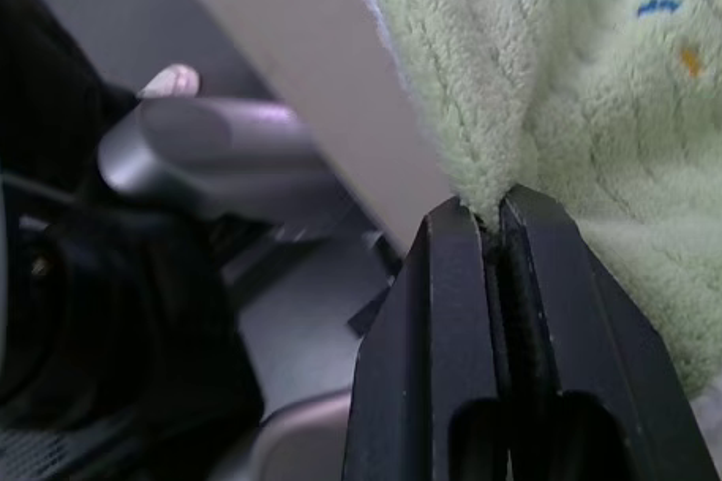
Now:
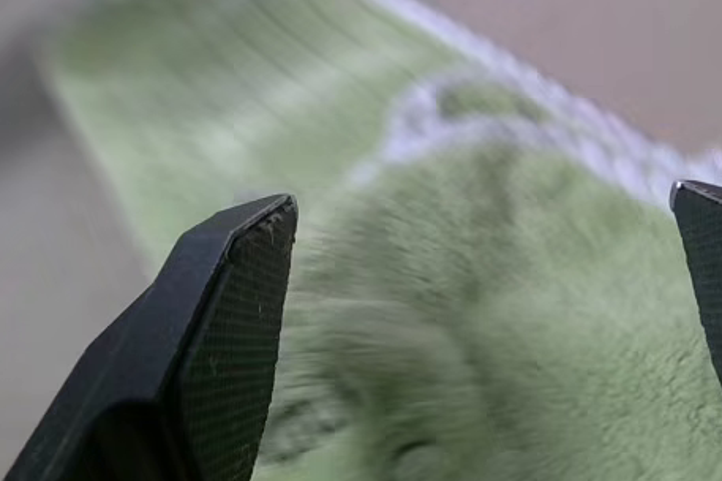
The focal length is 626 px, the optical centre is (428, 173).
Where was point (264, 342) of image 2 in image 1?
on the gripper
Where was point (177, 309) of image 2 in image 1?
on the gripper
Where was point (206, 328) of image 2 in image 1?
on the gripper
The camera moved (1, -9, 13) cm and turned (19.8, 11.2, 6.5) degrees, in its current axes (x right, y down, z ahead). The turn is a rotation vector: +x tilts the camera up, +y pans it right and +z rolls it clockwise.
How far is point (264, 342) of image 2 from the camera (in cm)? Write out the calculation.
Match in image 1: it moves with the camera, so can't triangulate
Depth by eye ≈ 8.3 cm
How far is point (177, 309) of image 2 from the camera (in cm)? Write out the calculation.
Match in image 1: it moves with the camera, so can't triangulate
Depth by eye ≈ 6.5 cm
